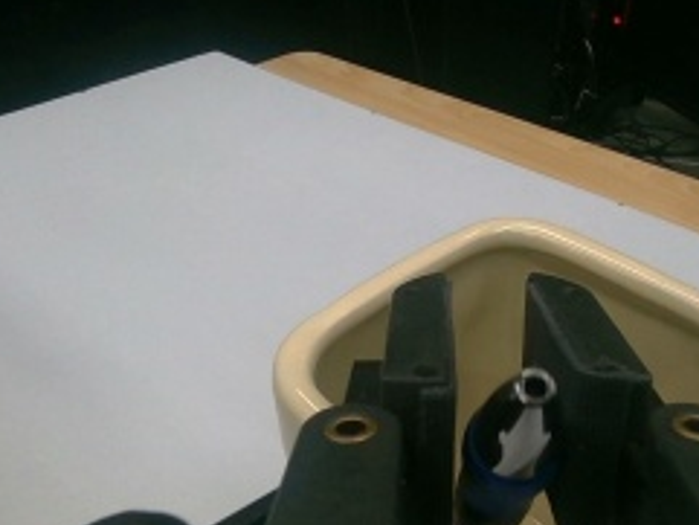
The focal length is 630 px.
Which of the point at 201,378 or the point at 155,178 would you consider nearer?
the point at 201,378

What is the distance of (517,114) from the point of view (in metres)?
1.58

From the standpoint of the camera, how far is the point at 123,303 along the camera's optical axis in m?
0.31

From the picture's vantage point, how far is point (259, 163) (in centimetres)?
41.6

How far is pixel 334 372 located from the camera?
125 millimetres

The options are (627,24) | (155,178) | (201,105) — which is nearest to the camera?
(155,178)

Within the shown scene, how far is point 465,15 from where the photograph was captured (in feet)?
4.74

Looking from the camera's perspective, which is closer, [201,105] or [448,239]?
[448,239]

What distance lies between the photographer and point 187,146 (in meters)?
0.44

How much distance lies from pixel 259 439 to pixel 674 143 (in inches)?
75.54

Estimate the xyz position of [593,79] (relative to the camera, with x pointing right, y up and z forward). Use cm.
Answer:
(72.5, 54.3, 182.6)

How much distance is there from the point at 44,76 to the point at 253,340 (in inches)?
39.67

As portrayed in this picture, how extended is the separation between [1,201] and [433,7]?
123.7cm

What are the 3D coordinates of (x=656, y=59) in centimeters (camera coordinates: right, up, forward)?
(91.1, 60.3, 179.9)

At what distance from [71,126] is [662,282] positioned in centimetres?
44.0

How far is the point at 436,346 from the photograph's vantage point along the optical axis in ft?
0.25

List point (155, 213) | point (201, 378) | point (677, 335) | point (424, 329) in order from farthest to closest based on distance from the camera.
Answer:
point (155, 213), point (201, 378), point (677, 335), point (424, 329)

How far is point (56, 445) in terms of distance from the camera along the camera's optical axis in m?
0.24

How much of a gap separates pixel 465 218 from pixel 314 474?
0.990 ft

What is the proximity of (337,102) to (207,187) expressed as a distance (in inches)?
5.88

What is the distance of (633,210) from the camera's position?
1.140 feet

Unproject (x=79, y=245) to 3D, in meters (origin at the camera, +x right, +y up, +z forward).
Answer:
(-0.140, 0.009, 0.348)

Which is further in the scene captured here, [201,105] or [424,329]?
[201,105]
